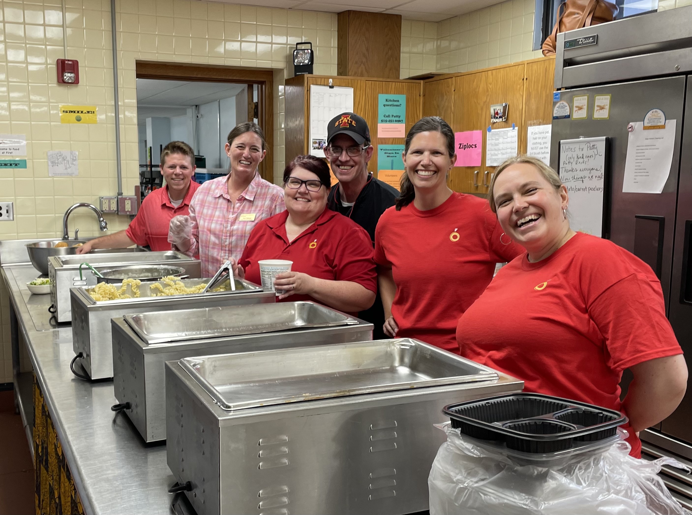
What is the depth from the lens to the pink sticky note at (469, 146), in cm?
442.2
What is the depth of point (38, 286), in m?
3.109
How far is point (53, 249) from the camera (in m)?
3.562
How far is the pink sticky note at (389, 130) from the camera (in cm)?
482.8
